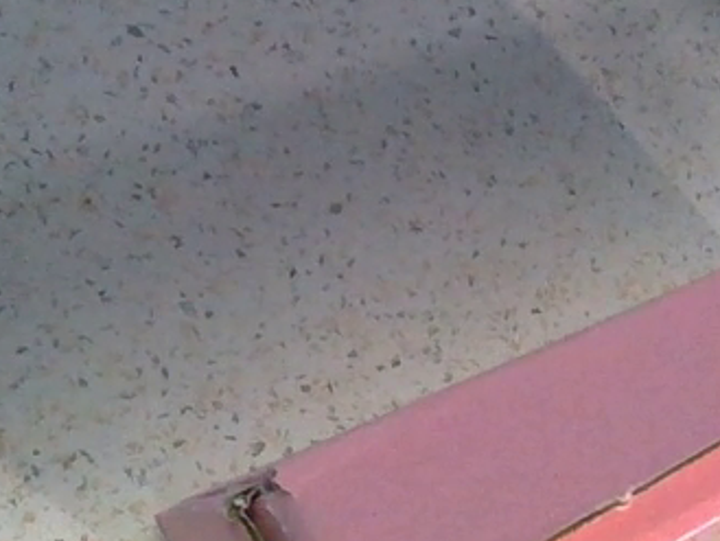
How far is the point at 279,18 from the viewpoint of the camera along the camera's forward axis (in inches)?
9.85

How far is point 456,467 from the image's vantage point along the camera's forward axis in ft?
0.327

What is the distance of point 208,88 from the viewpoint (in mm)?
239

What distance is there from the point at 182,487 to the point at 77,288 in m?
0.058

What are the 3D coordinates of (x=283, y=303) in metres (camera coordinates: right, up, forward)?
(-0.021, -0.009, 0.232)

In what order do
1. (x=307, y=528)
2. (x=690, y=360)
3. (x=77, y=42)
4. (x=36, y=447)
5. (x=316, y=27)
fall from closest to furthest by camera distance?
(x=307, y=528), (x=690, y=360), (x=36, y=447), (x=77, y=42), (x=316, y=27)

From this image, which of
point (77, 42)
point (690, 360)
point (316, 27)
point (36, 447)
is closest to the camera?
point (690, 360)

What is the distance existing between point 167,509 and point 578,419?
0.435 feet

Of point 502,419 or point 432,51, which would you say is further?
point 432,51

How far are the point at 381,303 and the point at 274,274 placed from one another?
0.104 ft

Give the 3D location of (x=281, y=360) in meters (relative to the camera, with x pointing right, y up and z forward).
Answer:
(-0.021, -0.024, 0.229)

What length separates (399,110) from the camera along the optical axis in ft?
0.839

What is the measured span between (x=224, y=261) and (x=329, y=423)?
5.2 centimetres

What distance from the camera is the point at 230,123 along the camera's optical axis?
0.783ft

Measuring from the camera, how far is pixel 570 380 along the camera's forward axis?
0.115m

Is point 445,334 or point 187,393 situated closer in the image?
point 187,393

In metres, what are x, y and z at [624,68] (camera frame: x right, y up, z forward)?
(0.086, 0.065, 0.285)

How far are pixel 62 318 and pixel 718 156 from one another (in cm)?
21.5

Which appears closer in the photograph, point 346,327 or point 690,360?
point 690,360

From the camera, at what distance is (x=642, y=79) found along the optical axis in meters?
0.286

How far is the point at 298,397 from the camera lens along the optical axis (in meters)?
0.228

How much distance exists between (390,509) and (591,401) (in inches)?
1.31

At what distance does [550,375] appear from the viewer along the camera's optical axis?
0.115 meters
